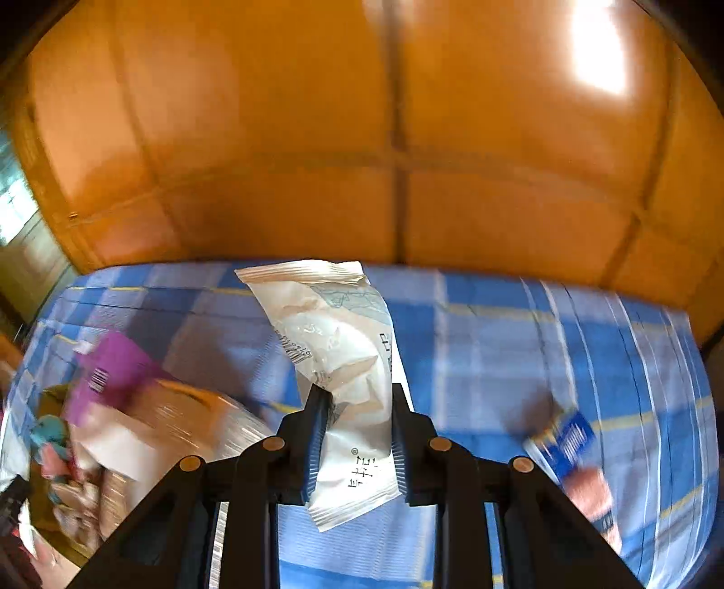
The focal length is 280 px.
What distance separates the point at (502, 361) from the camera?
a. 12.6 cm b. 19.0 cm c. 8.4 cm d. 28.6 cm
d.

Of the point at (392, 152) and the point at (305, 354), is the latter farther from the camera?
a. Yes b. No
b.

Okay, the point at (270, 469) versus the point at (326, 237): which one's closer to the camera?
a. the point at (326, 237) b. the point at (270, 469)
b.

